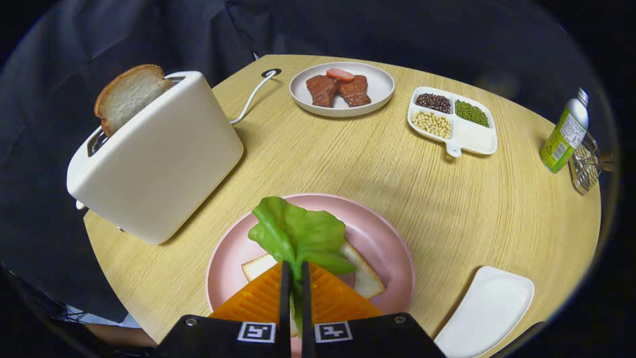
Q1. Is the leafy greens near (297, 233) further away from the camera than the toaster near (164, 161)? Return a boolean.
A1. False

Q2. Let me know the depth of point (228, 131). Reply in plain English.
A2. The camera sees point (228, 131) at a depth of 26.7 cm.

Q3. Out of point (455, 174) and point (244, 43), which is closer in? Reply in plain English.
A3. Comparing how far point (455, 174) and point (244, 43) are from the camera, the nearer is point (455, 174).

Q4. Give the 3D distance separating the toaster near (164, 161) and point (447, 266). Reply in plain English.
A4. Between the toaster near (164, 161) and point (447, 266), the distance is 33.4 cm.

Q5. What distance separates the bread slice near (368, 279) from the camera? Reply in plain English.
A5. The image puts the bread slice near (368, 279) at a depth of 17.4 cm.

